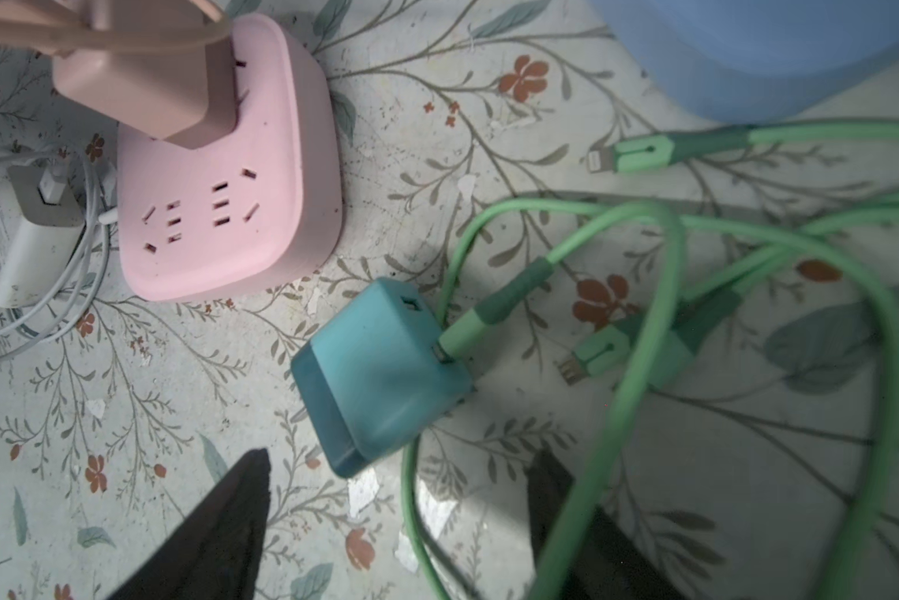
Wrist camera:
Judged by distance to the camera, the white charger versus the blue socket @ 764,1 is farther.
If the pink socket @ 229,235 were picked up and set down at the blue socket @ 764,1, it would have traveled across the image to the right.
The sideways direction that takes the gripper away from the white charger is right.
Compared with the loose teal plug, the white charger is, in distance from the camera, farther.
If the robot picked up the loose teal plug, it would carry it to the pink socket @ 229,235 by moving it to the left in the frame.
The way the white charger must go, vertically in the frame, to land at the blue socket @ 764,1 is up.
For the white charger versus the loose teal plug in the camera frame, the vertical direction is up.
Considering only the image's vertical axis, the way the blue socket @ 764,1 lies from the pink socket @ 229,235 is up.
